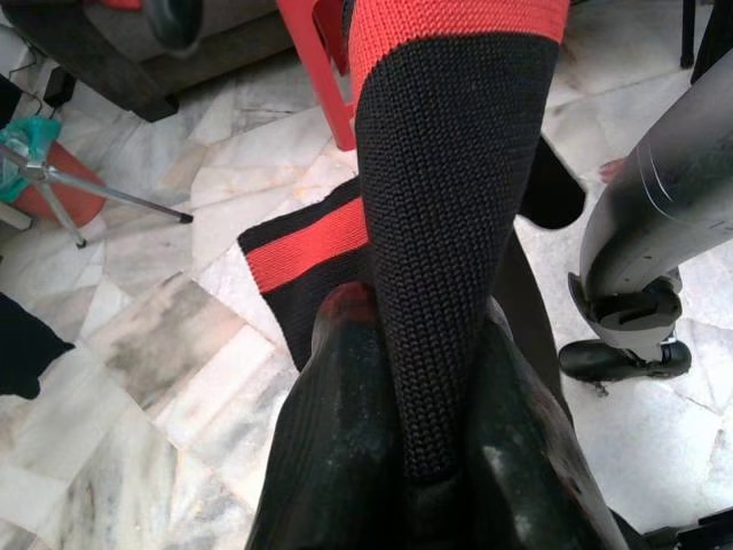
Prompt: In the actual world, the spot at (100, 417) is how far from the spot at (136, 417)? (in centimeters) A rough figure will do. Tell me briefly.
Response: The Euclidean distance from the spot at (100, 417) to the spot at (136, 417) measures 11 cm.

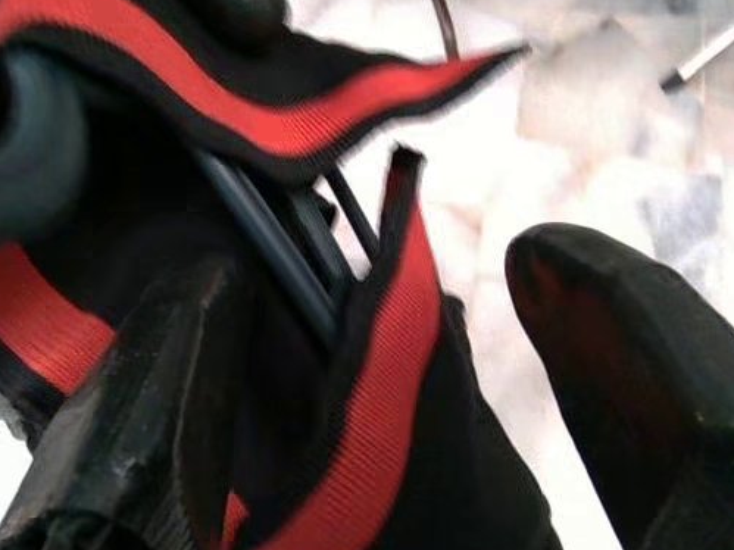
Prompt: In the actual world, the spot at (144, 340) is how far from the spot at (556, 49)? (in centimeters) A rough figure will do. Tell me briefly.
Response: The Euclidean distance from the spot at (144, 340) to the spot at (556, 49) measures 115 cm.

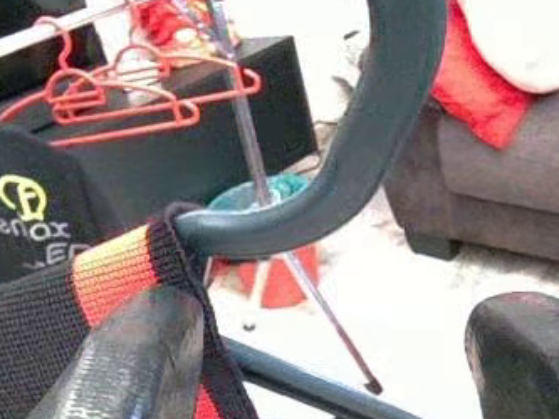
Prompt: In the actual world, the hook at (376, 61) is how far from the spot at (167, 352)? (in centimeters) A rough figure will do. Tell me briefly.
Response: The Euclidean distance from the hook at (376, 61) to the spot at (167, 352) measures 5 cm.

